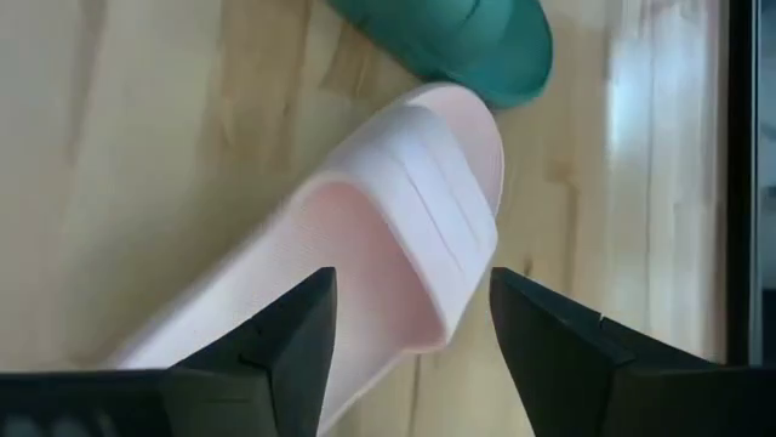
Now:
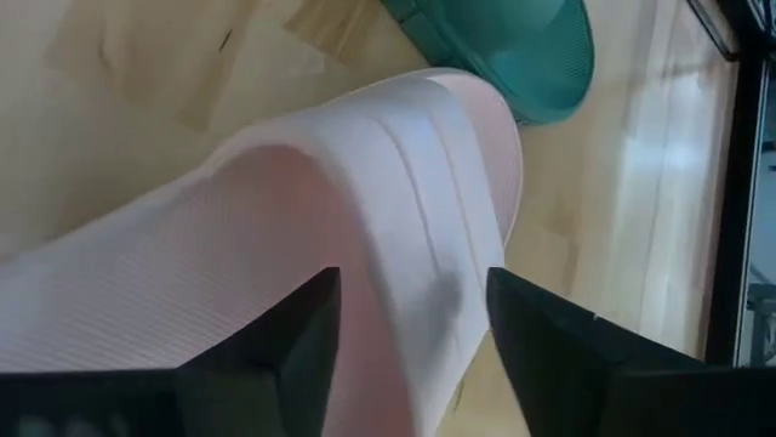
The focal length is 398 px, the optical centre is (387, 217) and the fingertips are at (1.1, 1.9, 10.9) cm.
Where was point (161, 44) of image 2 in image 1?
[252, 121]
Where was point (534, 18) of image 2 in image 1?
[487, 37]
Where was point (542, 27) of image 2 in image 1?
[496, 40]
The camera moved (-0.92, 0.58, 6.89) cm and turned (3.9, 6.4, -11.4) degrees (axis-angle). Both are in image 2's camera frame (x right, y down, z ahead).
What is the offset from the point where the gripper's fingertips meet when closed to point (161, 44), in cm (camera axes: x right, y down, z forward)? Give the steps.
In image 1: (252, 121)
Lens distortion: small
With the camera's turn undone = (252, 121) rotated by (-3.9, -6.4, 11.4) degrees = (223, 116)
Disparity in y = 116 - 44 = 72 px
Pixels from centre = 116 - 217 = -101 px
Depth = (focal length × move down - pixels from centre × move ahead) / disparity = (398 × 0.58 - (-101) × 6.89) / 72 = (230.84 - (-695.89)) / 72 = 926.73 / 72 = 12.9 cm
Right of the camera = (x - centre x) × depth / focal length = (161 - 387) × 12.9 / 398 = -7.3 cm
Down from the camera = (y - centre y) × depth / focal length = (44 - 217) × 12.9 / 398 = -5.6 cm
From the fingertips = (right, down, depth) - fingertips = (-7.3, -5.6, 12.9) - (1.1, 1.9, 10.9) = (-8.4, -7.5, 2.0) cm
Between the fingers? no
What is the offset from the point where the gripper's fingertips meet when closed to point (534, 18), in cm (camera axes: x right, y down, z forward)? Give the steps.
In image 1: (487, 37)
Lens distortion: small
With the camera's turn undone = (487, 37) rotated by (-3.9, -6.4, 11.4) degrees = (468, 90)
Disparity in y = 90 - 18 = 72 px
Pixels from centre = 90 - 217 = -127 px
Depth = (focal length × move down - pixels from centre × move ahead) / disparity = (398 × 0.58 - (-127) × 6.89) / 72 = (230.84 - (-875.03)) / 72 = 1105.87 / 72 = 15.4 cm
Right of the camera = (x - centre x) × depth / focal length = (534 - 387) × 15.4 / 398 = 5.7 cm
Down from the camera = (y - centre y) × depth / focal length = (18 - 217) × 15.4 / 398 = -7.7 cm
From the fingertips = (right, down, depth) - fingertips = (5.7, -7.7, 15.4) - (1.1, 1.9, 10.9) = (4.6, -9.6, 4.5) cm
Between the fingers? no
